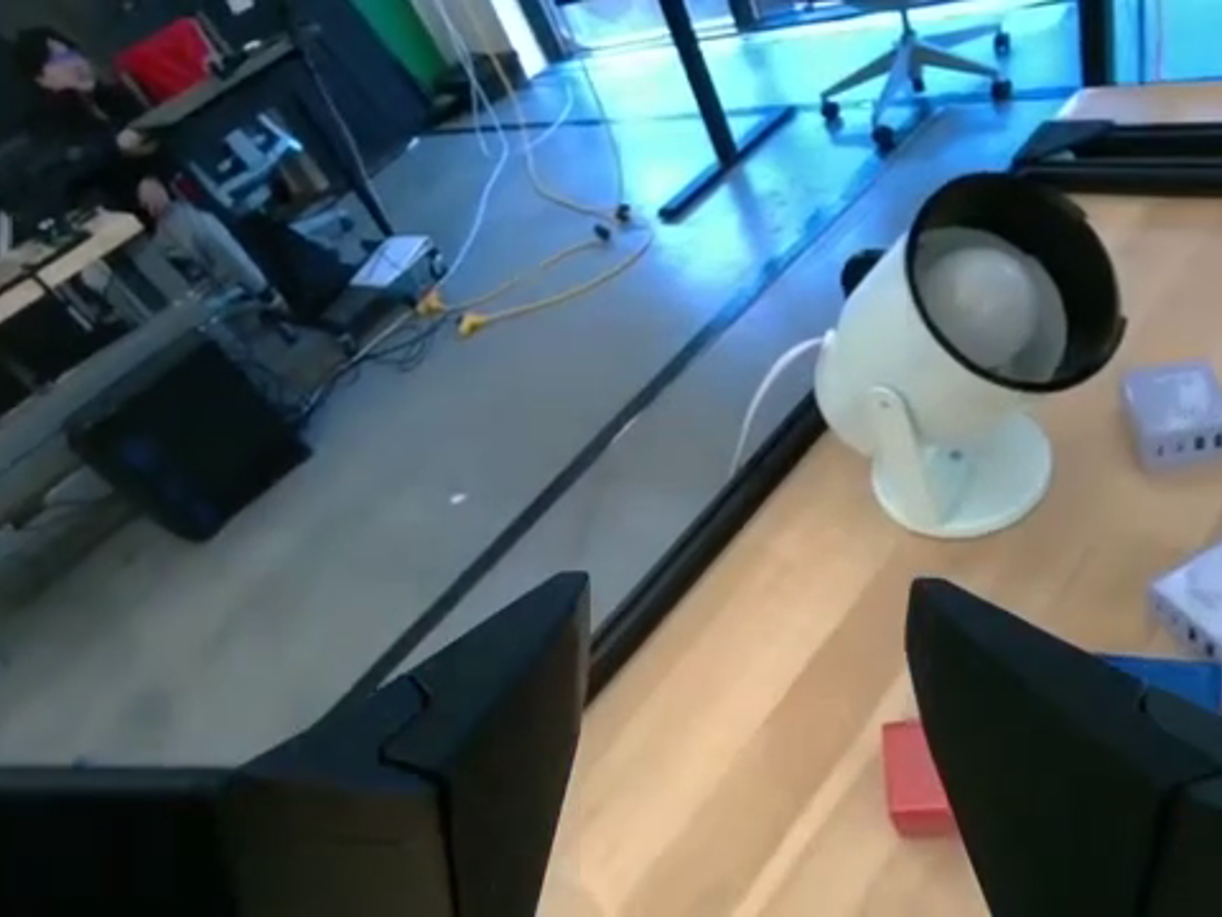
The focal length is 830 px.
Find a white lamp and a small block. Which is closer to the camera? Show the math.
White lamp: pixel (981, 322), depth ~ 38.9 cm
Small block: pixel (920, 806), depth ~ 35.1 cm
Comparison: 35.1 < 38.9
Answer: small block
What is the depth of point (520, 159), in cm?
406.3
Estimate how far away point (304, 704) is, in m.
1.88
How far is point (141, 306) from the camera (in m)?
2.58
